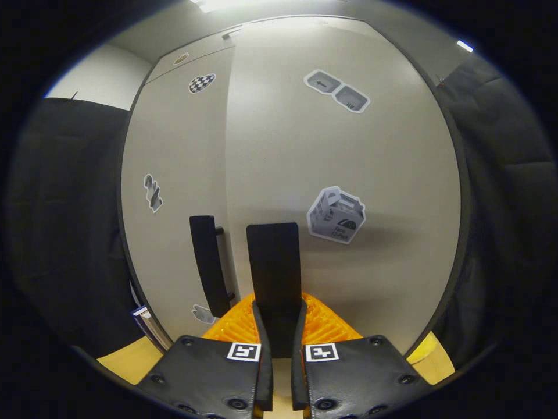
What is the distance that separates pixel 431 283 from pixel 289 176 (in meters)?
0.197

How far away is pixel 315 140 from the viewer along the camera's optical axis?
15.0 centimetres

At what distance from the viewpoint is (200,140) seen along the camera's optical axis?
0.636 feet

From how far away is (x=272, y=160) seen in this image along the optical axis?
15.8 cm

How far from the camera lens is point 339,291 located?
0.505ft

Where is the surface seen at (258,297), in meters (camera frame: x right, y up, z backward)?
(-0.015, -0.069, -0.116)

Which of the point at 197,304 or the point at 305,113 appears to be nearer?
the point at 305,113

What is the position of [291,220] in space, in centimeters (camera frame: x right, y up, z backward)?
(1.1, -1.1, -15.8)

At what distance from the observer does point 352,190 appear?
147 millimetres

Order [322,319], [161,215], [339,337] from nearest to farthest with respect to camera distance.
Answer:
[339,337], [322,319], [161,215]

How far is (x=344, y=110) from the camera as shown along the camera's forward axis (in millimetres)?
144

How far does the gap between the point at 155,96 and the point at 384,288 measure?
0.454m

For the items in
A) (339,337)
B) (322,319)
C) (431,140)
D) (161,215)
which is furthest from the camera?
(161,215)

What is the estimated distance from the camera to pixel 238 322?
93 mm

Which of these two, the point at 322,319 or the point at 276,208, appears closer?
the point at 322,319

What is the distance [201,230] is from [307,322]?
0.406ft

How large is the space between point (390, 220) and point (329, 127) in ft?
0.351

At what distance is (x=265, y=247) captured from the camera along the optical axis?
11.7cm

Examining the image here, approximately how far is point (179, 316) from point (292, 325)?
10.29 inches

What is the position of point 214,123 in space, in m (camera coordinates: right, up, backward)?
(-0.074, 0.113, -0.186)

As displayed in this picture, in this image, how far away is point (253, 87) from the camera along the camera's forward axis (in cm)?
15.9

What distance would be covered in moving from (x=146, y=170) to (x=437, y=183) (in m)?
0.367

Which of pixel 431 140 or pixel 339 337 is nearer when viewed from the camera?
pixel 339 337
